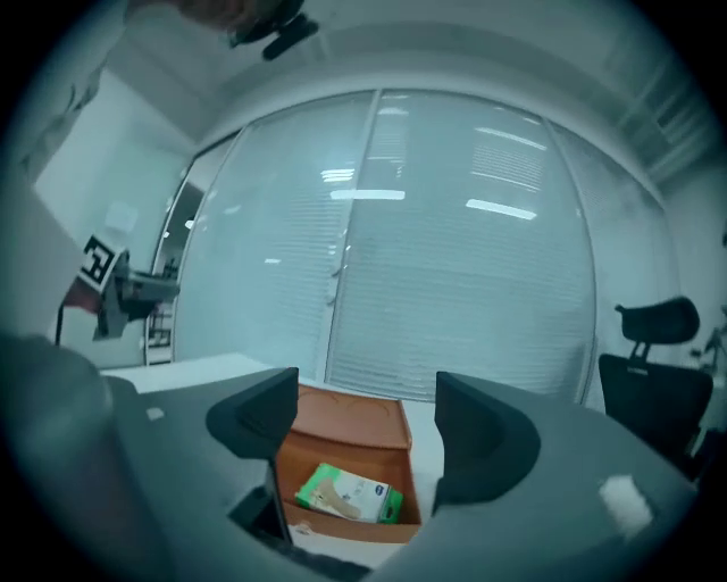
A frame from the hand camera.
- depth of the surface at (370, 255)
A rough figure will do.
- 22 inches.
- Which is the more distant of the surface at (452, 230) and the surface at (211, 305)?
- The surface at (211, 305).
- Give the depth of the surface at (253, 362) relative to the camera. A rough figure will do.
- 23 inches.
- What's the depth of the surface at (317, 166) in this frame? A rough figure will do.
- 27 inches.
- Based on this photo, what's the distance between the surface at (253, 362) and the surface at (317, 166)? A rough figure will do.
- 35 inches.
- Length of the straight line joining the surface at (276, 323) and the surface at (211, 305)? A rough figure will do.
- 18 inches.
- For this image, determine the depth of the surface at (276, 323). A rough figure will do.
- 24 inches.
